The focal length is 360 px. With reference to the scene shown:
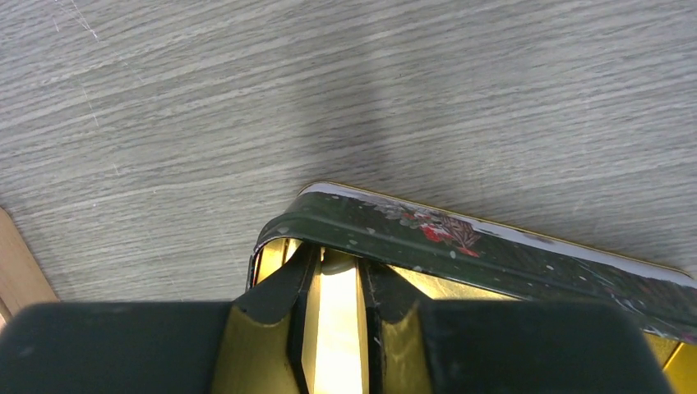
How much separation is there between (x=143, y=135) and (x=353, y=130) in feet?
0.30

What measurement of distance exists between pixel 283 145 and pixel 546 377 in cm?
13.2

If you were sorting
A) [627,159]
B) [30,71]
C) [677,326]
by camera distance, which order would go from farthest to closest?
[30,71] > [627,159] > [677,326]

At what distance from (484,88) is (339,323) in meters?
0.12

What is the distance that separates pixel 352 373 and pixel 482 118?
0.13 m

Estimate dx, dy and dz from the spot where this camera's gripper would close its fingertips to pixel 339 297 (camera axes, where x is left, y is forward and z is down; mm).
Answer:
(-1, 12, 26)

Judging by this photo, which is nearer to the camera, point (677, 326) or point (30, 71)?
point (677, 326)

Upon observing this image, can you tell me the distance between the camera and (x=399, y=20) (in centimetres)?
12.9

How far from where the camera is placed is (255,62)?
0.14 metres

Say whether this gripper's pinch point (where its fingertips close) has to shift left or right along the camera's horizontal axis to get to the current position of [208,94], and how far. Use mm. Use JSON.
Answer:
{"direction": "left", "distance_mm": 53}

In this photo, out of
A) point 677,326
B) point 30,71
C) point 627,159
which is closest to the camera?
point 677,326

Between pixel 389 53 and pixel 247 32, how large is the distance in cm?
5.5

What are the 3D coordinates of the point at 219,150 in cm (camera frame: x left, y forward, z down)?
(5.3, 15.3, -2.2)

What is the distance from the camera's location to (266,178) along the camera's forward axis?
0.504 feet

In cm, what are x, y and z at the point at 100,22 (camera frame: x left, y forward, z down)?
(9.9, 14.3, -7.3)

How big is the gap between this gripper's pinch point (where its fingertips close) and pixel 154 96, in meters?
0.10

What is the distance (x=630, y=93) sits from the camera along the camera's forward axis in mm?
126

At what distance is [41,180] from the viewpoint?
0.17 meters

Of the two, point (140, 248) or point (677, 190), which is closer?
point (677, 190)

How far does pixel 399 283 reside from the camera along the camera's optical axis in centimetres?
9.2

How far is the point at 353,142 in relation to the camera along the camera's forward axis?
144 mm

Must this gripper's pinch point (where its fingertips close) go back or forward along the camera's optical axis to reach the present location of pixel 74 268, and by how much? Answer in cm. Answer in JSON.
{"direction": "forward", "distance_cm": 3.3}

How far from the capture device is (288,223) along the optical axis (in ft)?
0.38

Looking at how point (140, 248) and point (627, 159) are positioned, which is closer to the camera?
point (627, 159)

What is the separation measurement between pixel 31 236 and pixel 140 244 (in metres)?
0.06

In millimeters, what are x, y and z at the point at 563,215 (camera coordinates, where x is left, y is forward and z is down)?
(-88, 142, 6)

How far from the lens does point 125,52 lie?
0.15 m
